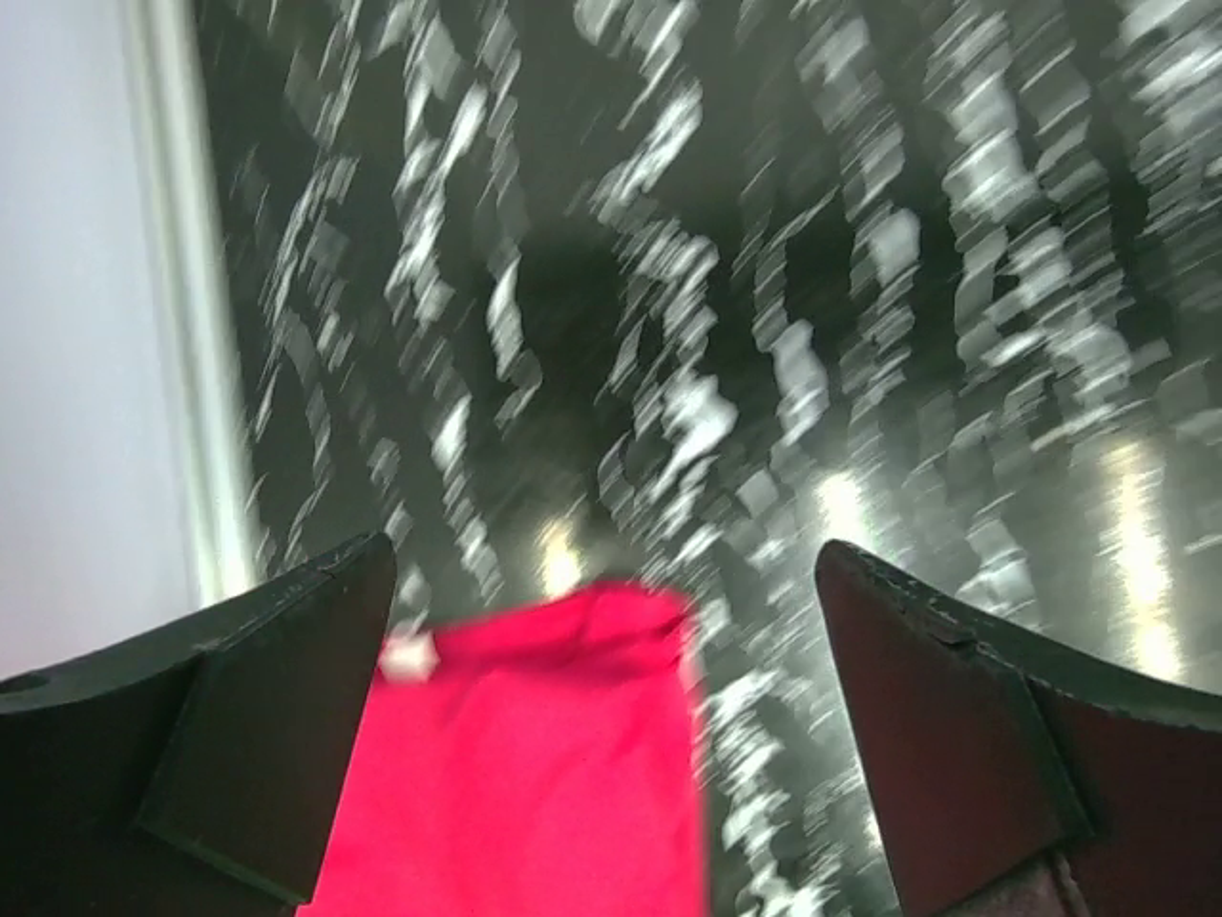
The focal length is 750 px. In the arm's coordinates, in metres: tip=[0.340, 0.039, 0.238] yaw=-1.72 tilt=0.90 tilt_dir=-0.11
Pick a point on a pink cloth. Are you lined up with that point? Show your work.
Pink cloth: pixel (520, 784)
Going straight down, the gripper lands at: (635, 520)
Offset right in the picture ≈ -0.053 m
Offset up in the picture ≈ -0.125 m
Picture right, in the arm's axes = (cos(yaw), sin(yaw)) = (cos(-1.72), sin(-1.72)) = (-0.149, -0.989)
Picture up, in the arm's axes = (-sin(yaw), cos(yaw)) = (0.989, -0.149)
Move = offset right × picture right + offset up × picture up = -0.053 × (-0.149, -0.989) + (-0.125) × (0.989, -0.149) = (-0.116, 0.071) m
Target = tip + move = (0.340, 0.039) + (-0.116, 0.071) = (0.224, 0.110) m
Length of the move = √((-0.116)² + 0.071²) = 0.136 m
Lined up (within 0.02 m)? 0.136 ≥ 0.02, so no
